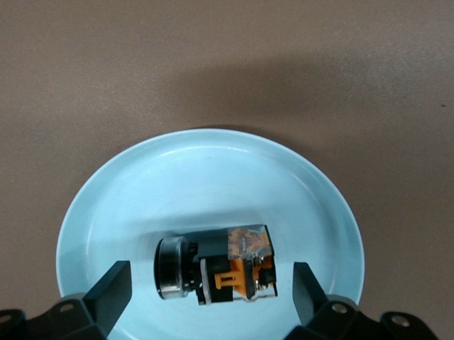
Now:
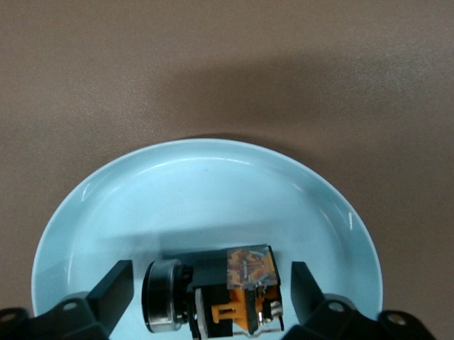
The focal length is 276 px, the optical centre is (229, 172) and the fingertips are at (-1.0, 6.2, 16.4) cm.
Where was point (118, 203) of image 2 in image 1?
[131, 188]
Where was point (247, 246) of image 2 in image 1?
[245, 226]
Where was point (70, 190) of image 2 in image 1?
[88, 176]
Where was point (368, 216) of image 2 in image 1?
[353, 199]
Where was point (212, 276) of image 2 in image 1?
[215, 249]
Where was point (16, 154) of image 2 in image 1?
[41, 143]
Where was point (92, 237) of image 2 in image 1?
[107, 219]
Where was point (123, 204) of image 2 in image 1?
[135, 188]
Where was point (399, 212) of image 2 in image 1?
[380, 195]
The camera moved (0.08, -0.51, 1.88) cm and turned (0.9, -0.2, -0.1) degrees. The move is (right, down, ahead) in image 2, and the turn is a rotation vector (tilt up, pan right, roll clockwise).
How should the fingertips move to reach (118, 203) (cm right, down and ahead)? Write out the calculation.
In image 1: (131, 188)
Lens distortion: small
With the camera's turn undone = (131, 188) rotated by (-0.9, 0.2, 0.1) degrees = (132, 192)
Parallax in x = 132 − 118 = 14 px
Pixels from centre = 132 − 229 = -97 px
Depth = (focal length × move right − pixels from centre × move ahead) ÷ parallax = (276 × 0.08 − (-97) × 1.88) ÷ 14 = (22.08 − (-182.36)) ÷ 14 = 204.44 ÷ 14 = 14.6 cm
Right of the camera = (x − centre x) × depth ÷ focal length = (118 − 229) × 14.6 ÷ 276 = -5.9 cm
Down from the camera = (y − centre y) × depth ÷ focal length = (203 − 172) × 14.6 ÷ 276 = 1.6 cm
Offset = (right, down, depth) − fingertips = (-5.9, 1.6, 14.6) − (-1.0, 6.2, 16.4) = (-4.9, -4.6, -1.8) cm
Is that point where the fingertips would close? no
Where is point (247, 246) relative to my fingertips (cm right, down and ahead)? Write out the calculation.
In image 1: (245, 226)
Lens distortion: small, but there's too little parallax to triangulate reliably
Estimated depth ≈ 15.2 cm
Right of the camera = (x − centre x) × depth ÷ focal length = (247 − 229) × 15.2 ÷ 276 = 1.0 cm
Down from the camera = (y − centre y) × depth ÷ focal length = (246 − 172) × 15.2 ÷ 276 = 4.1 cm
Offset = (right, down, depth) − fingertips = (1.0, 4.1, 15.2) − (-1.0, 6.2, 16.4) = (2.0, -2.1, -1.2) cm
Is that point where the fingertips would close? no
